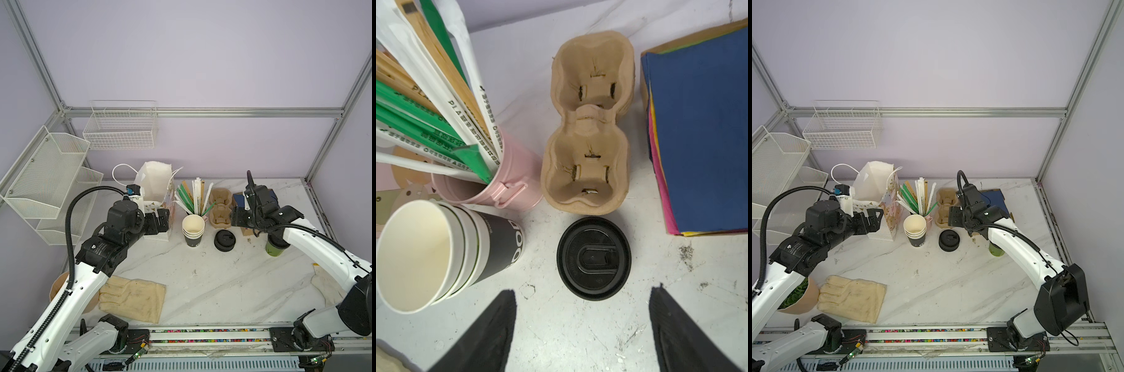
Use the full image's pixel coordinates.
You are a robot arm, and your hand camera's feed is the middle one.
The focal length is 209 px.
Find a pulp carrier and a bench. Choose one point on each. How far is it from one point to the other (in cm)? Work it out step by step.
Pulp carrier: at (589, 129), depth ≈ 25.5 cm
Bench: at (705, 274), depth ≈ 24.4 cm
Difference in the image plane ≈ 21.1 cm
Depth difference = 25.5 − 24.4 = 1.1 cm
Total distance = √(difference in the image plane² + depth difference²) = √(21.1² + 1.1²) = 21.1 cm
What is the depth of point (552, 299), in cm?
28.4
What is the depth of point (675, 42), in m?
0.25
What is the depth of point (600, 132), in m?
0.25
